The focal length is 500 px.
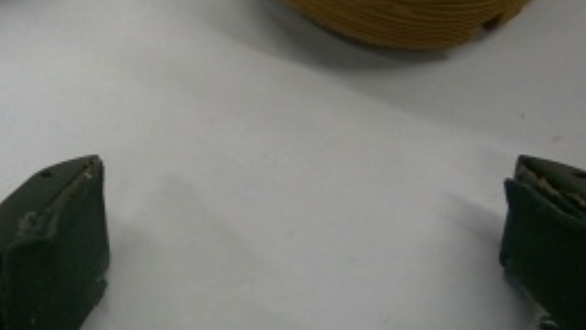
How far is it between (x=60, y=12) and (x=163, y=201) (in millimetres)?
66

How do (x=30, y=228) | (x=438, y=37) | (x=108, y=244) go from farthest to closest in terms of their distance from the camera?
(x=438, y=37)
(x=108, y=244)
(x=30, y=228)

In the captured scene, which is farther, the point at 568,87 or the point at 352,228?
the point at 568,87

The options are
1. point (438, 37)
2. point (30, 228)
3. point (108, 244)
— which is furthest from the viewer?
point (438, 37)

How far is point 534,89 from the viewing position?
127mm

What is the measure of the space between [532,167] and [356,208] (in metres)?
0.04

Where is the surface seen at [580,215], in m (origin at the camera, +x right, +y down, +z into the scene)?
(0.042, 0.007, 0.075)

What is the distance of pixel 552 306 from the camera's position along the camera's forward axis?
3.15 inches

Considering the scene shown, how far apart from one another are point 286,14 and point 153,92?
4.2 cm

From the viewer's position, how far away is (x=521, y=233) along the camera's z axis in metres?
0.09

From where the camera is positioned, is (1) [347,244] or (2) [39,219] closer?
(2) [39,219]

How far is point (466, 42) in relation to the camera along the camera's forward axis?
13.2 centimetres

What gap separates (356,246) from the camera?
0.10 metres

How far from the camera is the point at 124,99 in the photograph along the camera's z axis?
0.391ft

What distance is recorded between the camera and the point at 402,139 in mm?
118

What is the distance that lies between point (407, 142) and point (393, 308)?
3.9 centimetres

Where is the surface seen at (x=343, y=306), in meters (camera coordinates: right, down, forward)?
(0.010, 0.028, 0.100)

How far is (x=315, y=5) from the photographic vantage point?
0.392 ft

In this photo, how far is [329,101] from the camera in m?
0.12

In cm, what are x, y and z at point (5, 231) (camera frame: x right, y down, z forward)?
(-3.8, 0.9, 6.3)

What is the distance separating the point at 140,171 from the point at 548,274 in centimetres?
8.2

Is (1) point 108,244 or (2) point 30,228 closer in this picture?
(2) point 30,228

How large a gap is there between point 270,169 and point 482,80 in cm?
5.9
